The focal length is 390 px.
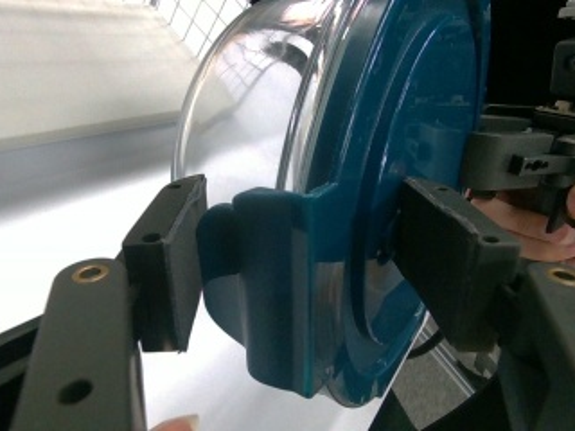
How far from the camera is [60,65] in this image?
0.30m

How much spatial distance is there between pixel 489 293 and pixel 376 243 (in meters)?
0.03

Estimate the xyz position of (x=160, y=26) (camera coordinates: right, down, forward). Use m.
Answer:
(-0.134, -0.201, 0.408)

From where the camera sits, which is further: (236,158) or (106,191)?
(106,191)

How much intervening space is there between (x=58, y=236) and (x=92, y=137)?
0.09 metres

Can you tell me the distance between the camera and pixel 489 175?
6.94 inches

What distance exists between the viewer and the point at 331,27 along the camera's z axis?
0.302ft

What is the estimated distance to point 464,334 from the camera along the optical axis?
83 mm

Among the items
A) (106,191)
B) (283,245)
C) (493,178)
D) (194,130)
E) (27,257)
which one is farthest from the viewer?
(106,191)

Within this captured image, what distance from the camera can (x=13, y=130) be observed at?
245 mm

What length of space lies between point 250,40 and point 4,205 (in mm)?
196

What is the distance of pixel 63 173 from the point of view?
262mm

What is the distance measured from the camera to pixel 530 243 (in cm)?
24.7

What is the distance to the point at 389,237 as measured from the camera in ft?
0.36

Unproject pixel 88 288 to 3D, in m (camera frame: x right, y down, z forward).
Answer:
(-0.035, 0.013, 0.067)

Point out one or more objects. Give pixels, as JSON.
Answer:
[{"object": "clear glass bowl", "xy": [247, 99]}]

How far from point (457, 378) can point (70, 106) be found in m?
1.60

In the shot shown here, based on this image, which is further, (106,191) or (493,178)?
(106,191)
